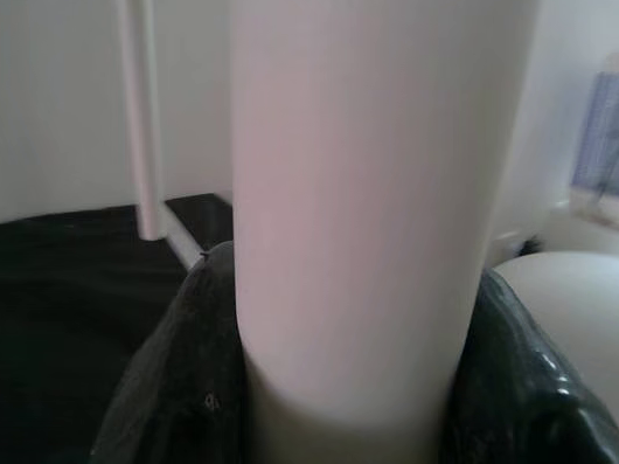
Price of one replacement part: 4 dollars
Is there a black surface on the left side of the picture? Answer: Yes, there is a black surface on the left side of the picture.
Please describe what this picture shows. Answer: The picture shows a close view of a smooth, pale cylindrical object between two dark, glossy gripper fingers, with a black surface on the left, a thin white rod and a blurred, light-coloured background.
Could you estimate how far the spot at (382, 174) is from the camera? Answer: 5.3 centimeters
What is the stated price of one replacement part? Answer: The stated price of one replacement part is 4 dollars.
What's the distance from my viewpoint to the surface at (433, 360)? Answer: 6.1 centimeters
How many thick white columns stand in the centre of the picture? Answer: There is one thick white column in the centre of the picture.
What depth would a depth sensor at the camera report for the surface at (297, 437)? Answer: 6.4 centimeters
